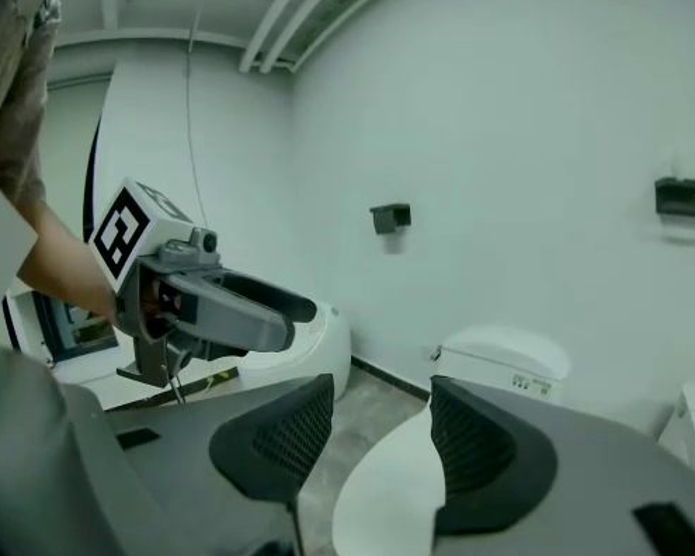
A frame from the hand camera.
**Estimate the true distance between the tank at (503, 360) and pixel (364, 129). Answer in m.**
Approx. 1.291 m

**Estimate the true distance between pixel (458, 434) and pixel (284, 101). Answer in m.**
Approx. 2.387 m

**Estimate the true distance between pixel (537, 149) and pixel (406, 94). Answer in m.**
Approx. 0.681 m

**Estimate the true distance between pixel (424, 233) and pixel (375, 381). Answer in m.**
Approx. 1.058 m

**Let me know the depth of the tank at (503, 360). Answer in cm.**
Approx. 46.7 cm

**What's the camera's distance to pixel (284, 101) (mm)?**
Approx. 1612 mm

